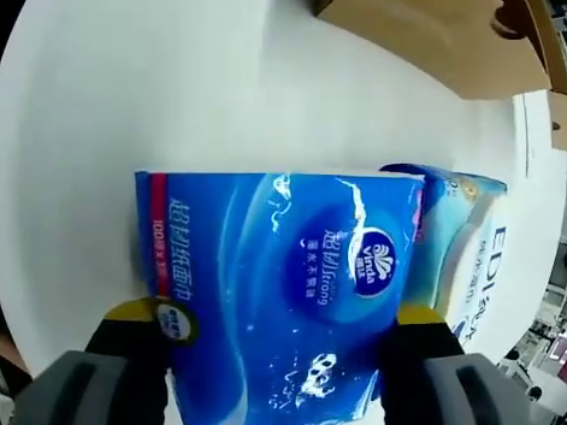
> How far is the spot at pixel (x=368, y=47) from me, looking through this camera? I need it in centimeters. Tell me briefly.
In this image, the depth of the spot at pixel (x=368, y=47) is roughly 13.1 cm.
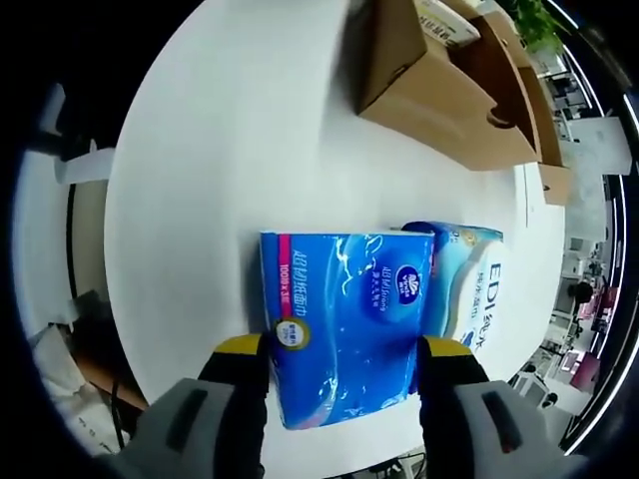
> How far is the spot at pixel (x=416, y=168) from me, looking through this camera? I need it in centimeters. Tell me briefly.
In this image, the depth of the spot at pixel (x=416, y=168) is roughly 17.3 cm.
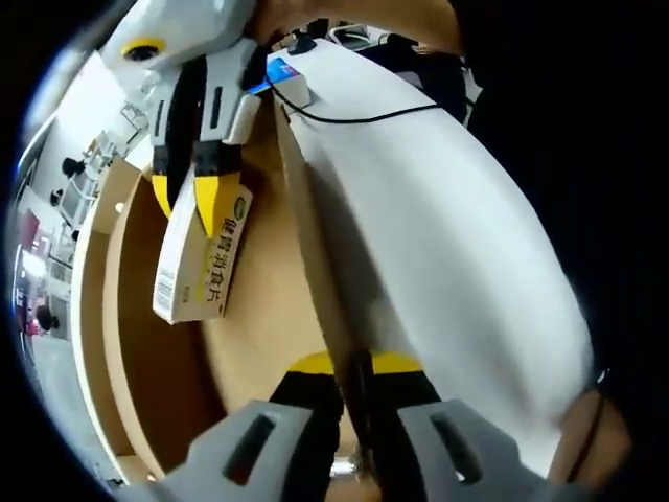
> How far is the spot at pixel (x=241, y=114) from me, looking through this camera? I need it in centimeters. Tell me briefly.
In this image, the depth of the spot at pixel (x=241, y=114) is roughly 9.7 cm.
